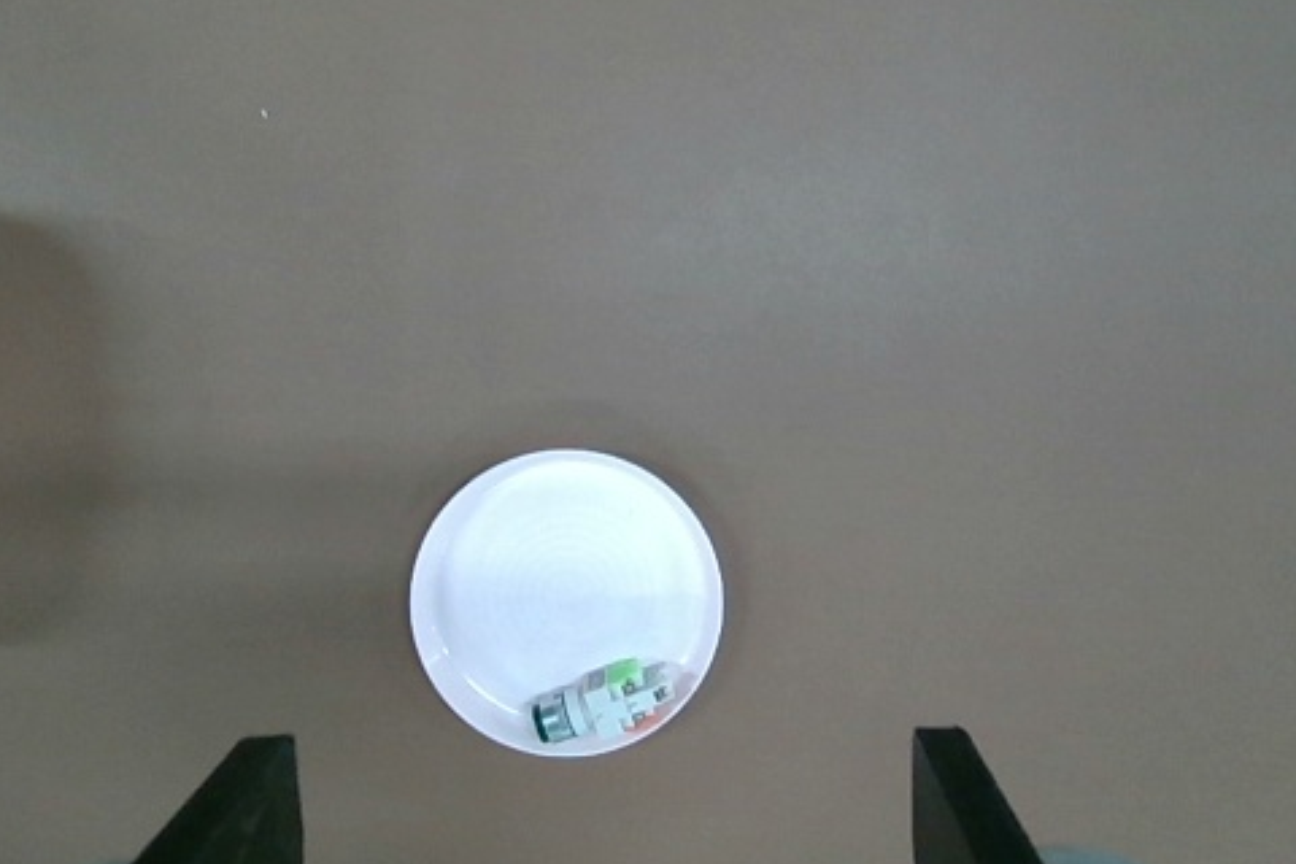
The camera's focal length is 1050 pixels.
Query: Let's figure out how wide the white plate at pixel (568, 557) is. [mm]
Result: 184
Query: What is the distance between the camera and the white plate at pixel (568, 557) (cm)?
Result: 62.8
